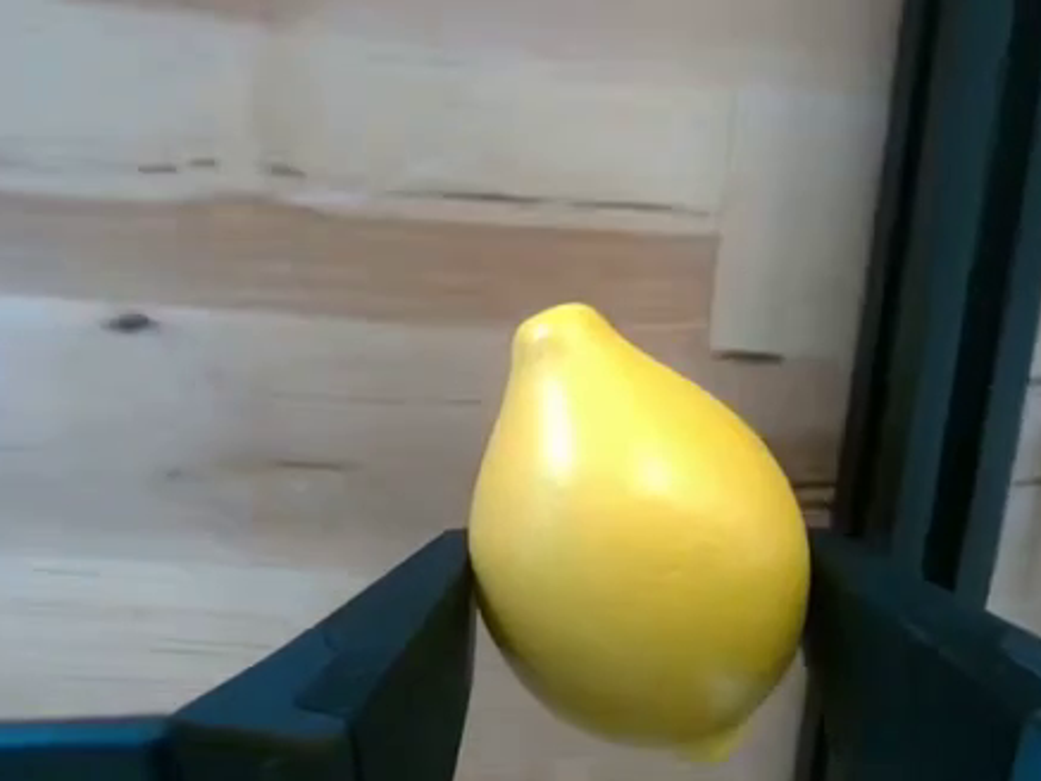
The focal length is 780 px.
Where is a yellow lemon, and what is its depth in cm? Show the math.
Pixel: (634, 527)
Opposite edges: (489, 449), (786, 665)
Apparent size = √((786 - 489)² + (665 - 449)²) = 367 px
Physical size ≈ 4.6 cm
Distance = focal length × physical size / apparent size = 780 × 4.6 / 367 = 9.8 cm
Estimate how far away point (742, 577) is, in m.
0.09
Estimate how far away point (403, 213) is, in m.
0.13
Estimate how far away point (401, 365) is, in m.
0.13
